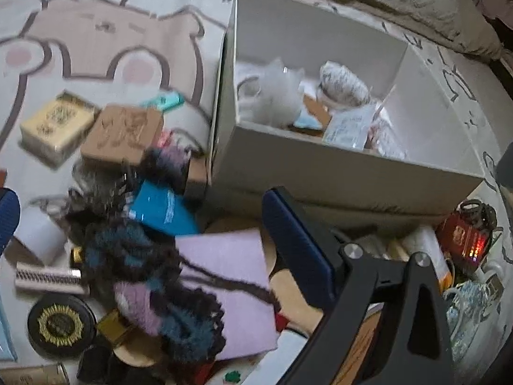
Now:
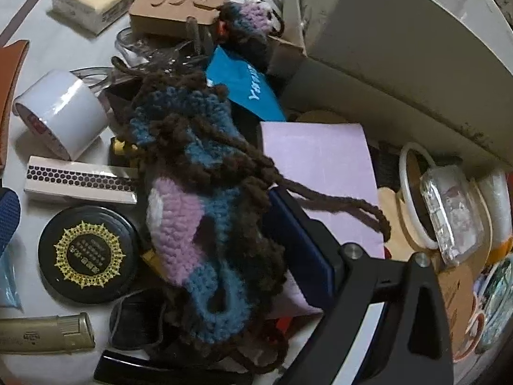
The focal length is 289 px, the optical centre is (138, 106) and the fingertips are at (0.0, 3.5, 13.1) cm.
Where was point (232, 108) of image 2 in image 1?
[151, 233]
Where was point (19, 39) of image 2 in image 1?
out of view
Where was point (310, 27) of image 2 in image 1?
[215, 161]
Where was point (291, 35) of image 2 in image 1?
[206, 161]
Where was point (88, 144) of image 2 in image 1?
[55, 253]
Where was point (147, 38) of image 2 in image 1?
[95, 171]
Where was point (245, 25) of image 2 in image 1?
[164, 164]
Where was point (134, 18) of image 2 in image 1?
[84, 157]
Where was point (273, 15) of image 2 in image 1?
[189, 150]
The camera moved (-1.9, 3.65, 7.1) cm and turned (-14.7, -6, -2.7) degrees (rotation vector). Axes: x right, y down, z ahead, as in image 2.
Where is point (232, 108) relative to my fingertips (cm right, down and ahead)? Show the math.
Same point in image 1: (151, 233)
Lens distortion: small
With the camera's turn undone = (151, 233) rotated by (14.7, 6, 2.7) degrees = (176, 154)
Shift in x = 176 − 232 = -56 px
Pixels from centre = 176 − 138 = 38 px
Depth = (focal length × move right − pixels from centre × move ahead) ÷ shift = (289 × (-1.9) − 38 × 7.1) ÷ (-56) = (-549.1 − 269.8) ÷ (-56) = -818.9 ÷ (-56) = 14.6 cm
Right of the camera ≈ 4.9 cm
Down from the camera ≈ 0.1 cm
Offset = (right, down, depth) − fingertips = (4.9, 0.1, 14.6) − (0.0, 3.5, 13.1) = (4.9, -3.4, 1.5) cm
Would the fingertips close on that exact spot? no
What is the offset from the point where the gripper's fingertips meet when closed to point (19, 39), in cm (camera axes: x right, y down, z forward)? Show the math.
Same point in image 1: out of view, so can't triangulate
Depth by eye ≈ 20.5 cm
Right of the camera ≈ -9.2 cm
Down from the camera ≈ -5.2 cm
Offset = (right, down, depth) − fingertips = (-9.2, -5.2, 20.5) − (0.0, 3.5, 13.1) = (-9.2, -8.7, 7.4) cm
Would the fingertips close on that exact spot? no
